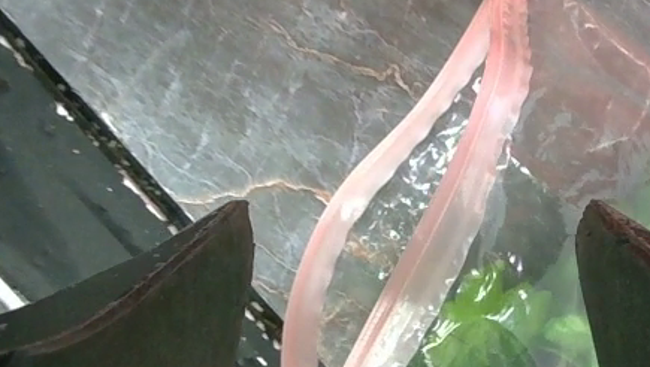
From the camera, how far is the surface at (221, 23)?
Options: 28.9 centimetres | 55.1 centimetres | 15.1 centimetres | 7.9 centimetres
28.9 centimetres

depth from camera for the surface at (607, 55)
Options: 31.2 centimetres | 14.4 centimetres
31.2 centimetres

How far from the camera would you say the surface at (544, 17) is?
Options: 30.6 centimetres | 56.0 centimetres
30.6 centimetres

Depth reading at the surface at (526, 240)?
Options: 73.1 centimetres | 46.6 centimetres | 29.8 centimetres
29.8 centimetres

